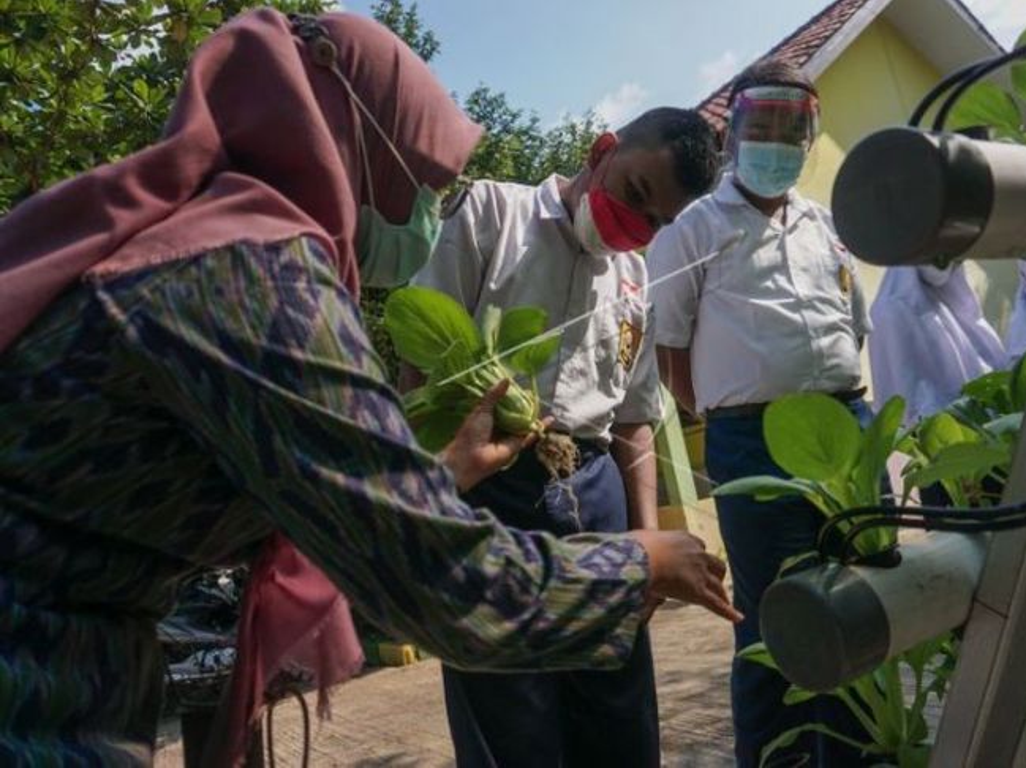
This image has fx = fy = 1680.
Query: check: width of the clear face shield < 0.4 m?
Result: Yes
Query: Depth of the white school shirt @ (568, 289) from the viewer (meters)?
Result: It's about 2.56 m away.
